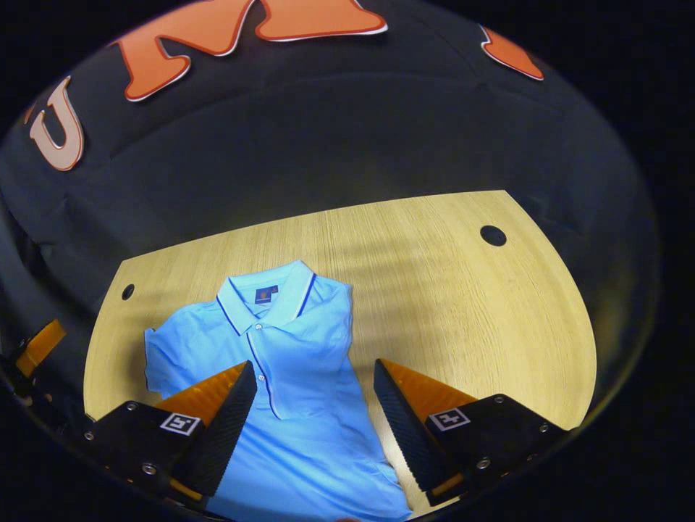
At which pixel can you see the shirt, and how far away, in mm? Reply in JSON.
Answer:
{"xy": [292, 362], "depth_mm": 245}

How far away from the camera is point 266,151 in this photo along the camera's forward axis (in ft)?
1.016

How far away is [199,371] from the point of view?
0.244 m

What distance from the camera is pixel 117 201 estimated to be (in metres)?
0.277

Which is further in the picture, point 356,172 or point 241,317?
point 356,172

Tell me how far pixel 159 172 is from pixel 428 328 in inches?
19.44

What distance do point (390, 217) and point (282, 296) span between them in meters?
0.250

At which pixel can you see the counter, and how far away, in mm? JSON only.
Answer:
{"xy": [460, 305], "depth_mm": 278}

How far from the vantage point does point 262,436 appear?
179 millimetres

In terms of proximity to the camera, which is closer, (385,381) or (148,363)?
(385,381)

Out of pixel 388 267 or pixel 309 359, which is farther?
pixel 388 267

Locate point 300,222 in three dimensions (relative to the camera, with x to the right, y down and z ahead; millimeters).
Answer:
(-92, -87, 450)

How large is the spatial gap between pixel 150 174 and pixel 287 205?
27.8 cm

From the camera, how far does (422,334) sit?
260mm

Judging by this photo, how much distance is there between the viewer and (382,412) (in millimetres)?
200

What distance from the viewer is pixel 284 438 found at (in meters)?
0.179

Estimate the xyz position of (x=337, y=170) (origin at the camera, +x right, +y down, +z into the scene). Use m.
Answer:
(-0.012, -0.177, 0.371)

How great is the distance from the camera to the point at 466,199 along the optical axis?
426mm

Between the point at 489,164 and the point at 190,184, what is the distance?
57.2 centimetres
